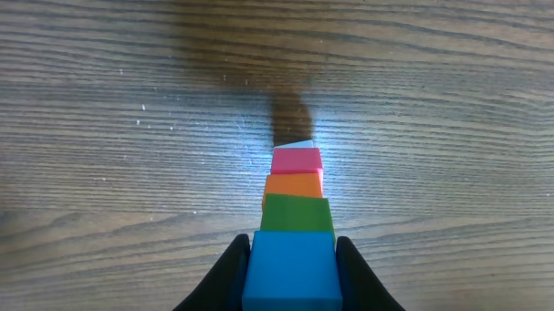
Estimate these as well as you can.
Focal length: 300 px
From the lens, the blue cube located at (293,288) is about 8.0 cm away.
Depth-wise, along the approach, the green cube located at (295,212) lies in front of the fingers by 2.0 cm.
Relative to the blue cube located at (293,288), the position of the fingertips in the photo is higher.
